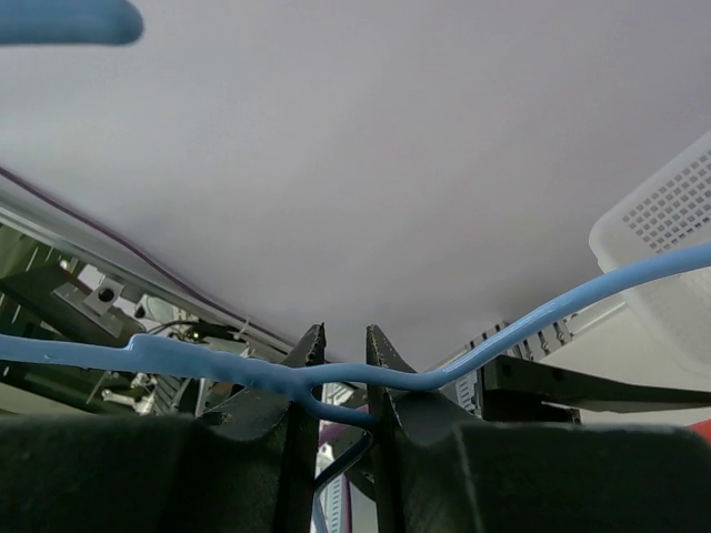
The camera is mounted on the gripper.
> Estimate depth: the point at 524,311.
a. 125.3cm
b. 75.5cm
b
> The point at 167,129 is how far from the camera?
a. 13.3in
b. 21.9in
b
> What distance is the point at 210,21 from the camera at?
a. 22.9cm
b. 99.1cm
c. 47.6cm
c
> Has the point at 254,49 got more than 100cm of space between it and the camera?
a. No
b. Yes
a
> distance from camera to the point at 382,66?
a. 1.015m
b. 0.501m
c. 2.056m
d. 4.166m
b
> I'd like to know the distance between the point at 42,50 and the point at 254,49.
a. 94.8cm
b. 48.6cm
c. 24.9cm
c
